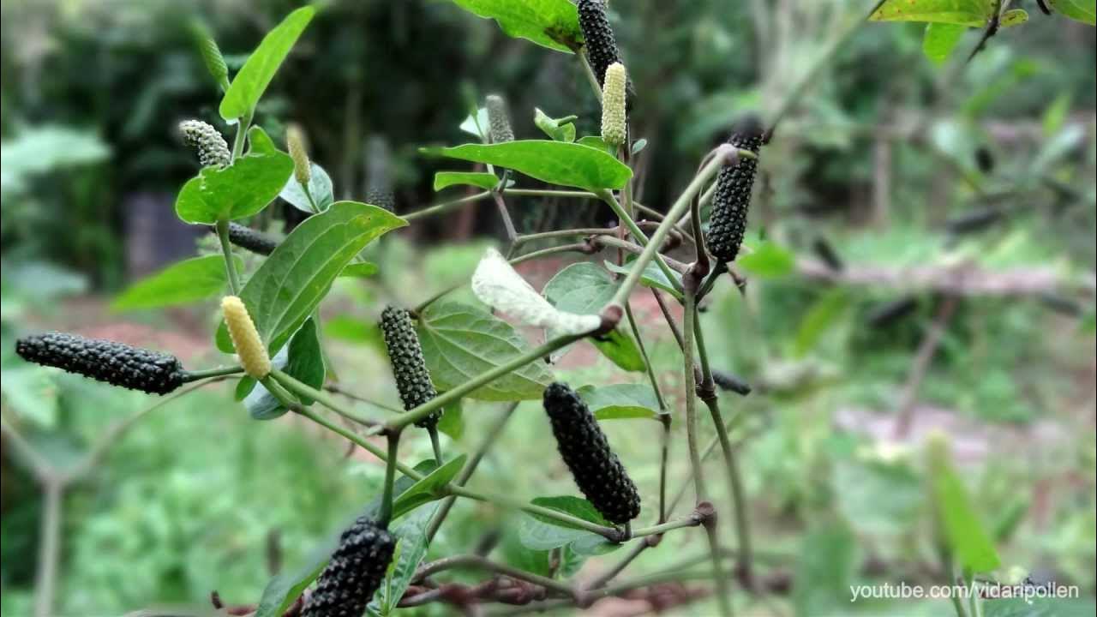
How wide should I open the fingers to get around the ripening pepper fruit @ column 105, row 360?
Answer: 0.8cm.
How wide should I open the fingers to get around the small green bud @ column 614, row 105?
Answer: 0.5cm.
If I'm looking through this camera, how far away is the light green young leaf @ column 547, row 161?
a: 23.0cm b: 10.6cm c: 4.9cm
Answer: a
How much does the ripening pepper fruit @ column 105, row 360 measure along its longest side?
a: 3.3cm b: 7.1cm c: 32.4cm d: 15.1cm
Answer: a
